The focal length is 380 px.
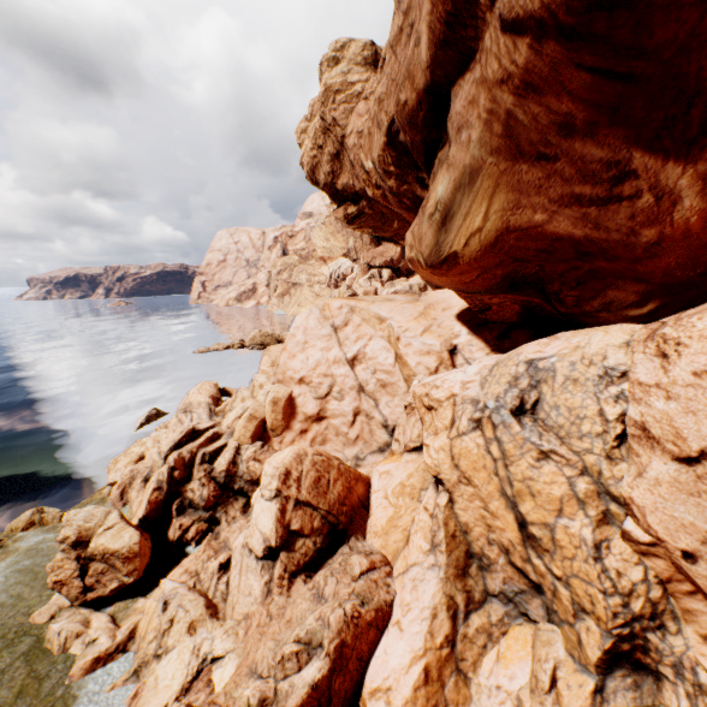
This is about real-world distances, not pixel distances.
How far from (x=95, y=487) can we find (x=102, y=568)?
439 inches

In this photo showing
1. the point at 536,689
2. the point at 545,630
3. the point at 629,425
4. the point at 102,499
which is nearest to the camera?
the point at 629,425

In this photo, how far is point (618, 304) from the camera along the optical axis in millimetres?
9115

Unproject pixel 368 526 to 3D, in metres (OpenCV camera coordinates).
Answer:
(0.55, 6.13, 13.69)

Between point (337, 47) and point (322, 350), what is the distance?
5218cm

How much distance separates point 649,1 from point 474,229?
15.5ft

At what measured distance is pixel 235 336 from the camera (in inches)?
2856

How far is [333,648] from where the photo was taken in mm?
10191

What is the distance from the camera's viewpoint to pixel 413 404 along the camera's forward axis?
1502 cm

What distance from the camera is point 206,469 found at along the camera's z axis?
58.0 feet

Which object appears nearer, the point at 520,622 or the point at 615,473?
the point at 615,473

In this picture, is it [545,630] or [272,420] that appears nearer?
[545,630]

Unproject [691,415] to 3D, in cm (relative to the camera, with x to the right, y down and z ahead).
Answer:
(627, 114, 704)

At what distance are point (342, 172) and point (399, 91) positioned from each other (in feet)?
121

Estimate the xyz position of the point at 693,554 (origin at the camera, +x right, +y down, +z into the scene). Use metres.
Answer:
(6.29, 3.72, 7.05)

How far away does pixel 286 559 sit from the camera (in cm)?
1200

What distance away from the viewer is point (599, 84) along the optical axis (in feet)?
21.8

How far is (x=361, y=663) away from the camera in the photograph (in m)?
10.7

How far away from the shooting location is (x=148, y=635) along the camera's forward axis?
12.2m

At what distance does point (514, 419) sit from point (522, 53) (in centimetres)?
766

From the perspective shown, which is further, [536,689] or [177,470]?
[177,470]

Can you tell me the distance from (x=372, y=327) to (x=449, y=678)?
1207 centimetres

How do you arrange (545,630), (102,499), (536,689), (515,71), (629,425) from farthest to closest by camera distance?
(102,499)
(545,630)
(536,689)
(629,425)
(515,71)
